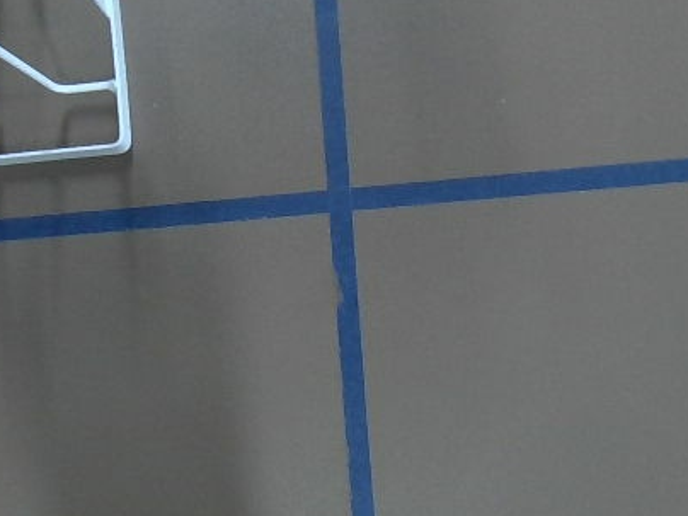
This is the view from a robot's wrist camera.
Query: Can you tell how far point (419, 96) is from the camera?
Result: I'd estimate 344 mm.
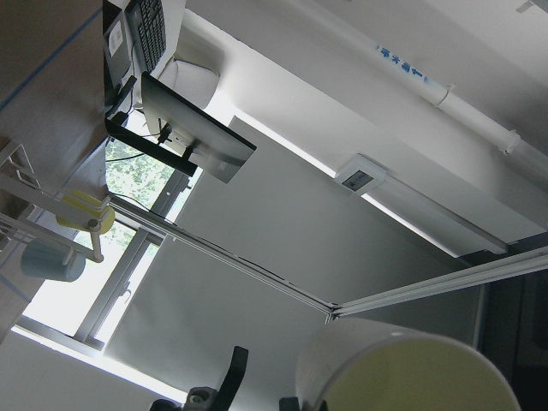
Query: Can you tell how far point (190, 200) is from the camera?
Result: I'd estimate 2593 mm.
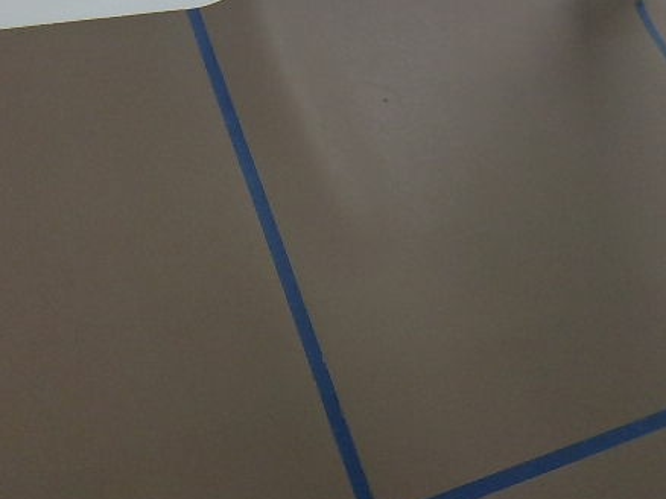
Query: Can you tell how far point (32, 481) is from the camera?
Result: I'd estimate 377 mm.
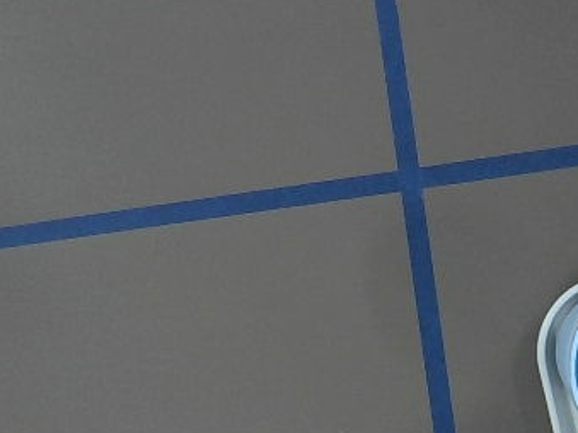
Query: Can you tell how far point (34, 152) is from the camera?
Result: I'd estimate 391 mm.
